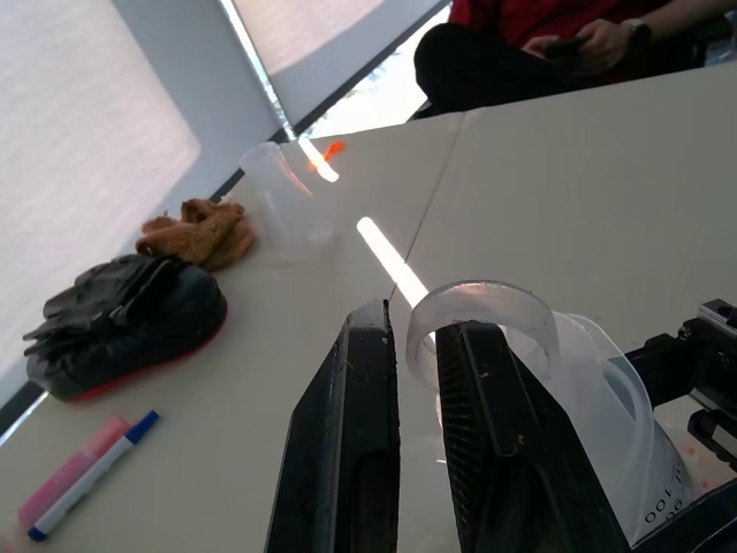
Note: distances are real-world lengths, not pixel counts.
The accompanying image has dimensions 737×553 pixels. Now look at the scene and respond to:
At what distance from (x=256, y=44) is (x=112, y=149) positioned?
0.470 m

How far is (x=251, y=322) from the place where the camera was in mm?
496

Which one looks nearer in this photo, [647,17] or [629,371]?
[629,371]

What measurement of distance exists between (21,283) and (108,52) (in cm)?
42.7

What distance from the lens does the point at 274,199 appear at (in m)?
0.520

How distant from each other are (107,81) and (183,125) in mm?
160

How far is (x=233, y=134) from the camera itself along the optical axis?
1.039 metres

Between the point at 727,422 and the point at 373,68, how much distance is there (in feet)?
4.916

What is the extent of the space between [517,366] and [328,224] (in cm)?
50.4

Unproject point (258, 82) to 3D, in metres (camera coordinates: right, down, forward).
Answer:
(-0.268, -0.479, 1.104)

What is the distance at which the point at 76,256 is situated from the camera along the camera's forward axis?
2.459 feet

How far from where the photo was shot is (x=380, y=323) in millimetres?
80

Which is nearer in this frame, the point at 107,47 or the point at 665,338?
the point at 665,338

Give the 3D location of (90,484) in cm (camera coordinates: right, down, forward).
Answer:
(-24.1, 18.0, 39.0)

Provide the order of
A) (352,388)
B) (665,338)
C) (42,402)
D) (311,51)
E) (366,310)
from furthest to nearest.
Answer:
(311,51)
(42,402)
(665,338)
(366,310)
(352,388)

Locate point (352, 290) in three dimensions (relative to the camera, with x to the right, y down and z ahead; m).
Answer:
(-0.016, 0.013, 0.475)

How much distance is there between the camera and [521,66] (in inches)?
32.95

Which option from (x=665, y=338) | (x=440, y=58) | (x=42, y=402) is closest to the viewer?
(x=665, y=338)

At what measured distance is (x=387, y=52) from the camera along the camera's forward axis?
1501 mm

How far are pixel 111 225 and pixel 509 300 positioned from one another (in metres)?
0.862

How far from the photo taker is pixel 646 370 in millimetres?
141

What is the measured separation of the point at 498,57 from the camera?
0.847 m

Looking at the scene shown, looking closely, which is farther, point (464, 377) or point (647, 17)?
point (647, 17)
